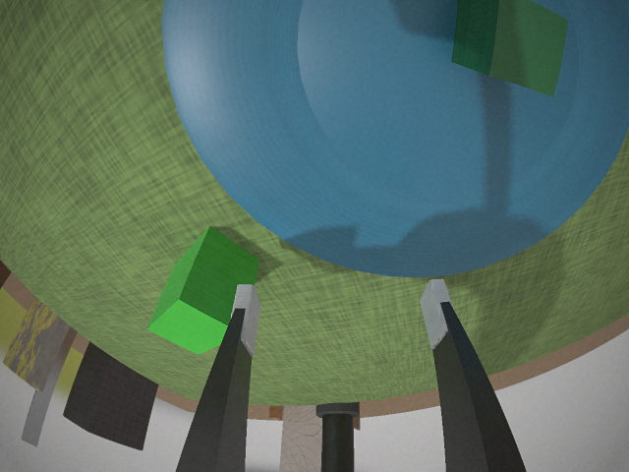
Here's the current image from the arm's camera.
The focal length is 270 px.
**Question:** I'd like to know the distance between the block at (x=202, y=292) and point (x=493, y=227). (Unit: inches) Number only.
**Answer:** 7.0

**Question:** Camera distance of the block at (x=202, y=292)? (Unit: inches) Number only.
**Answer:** 5.5

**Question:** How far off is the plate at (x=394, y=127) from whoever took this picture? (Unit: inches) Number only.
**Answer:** 4.7

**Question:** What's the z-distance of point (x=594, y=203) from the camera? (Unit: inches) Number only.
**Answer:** 5.5

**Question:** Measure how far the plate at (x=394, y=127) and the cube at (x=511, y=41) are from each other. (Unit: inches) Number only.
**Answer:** 2.7

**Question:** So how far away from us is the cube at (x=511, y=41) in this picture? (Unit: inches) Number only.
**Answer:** 2.3

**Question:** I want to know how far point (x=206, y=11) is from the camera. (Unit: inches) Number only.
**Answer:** 3.0

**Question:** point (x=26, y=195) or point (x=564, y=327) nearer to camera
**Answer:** point (x=26, y=195)

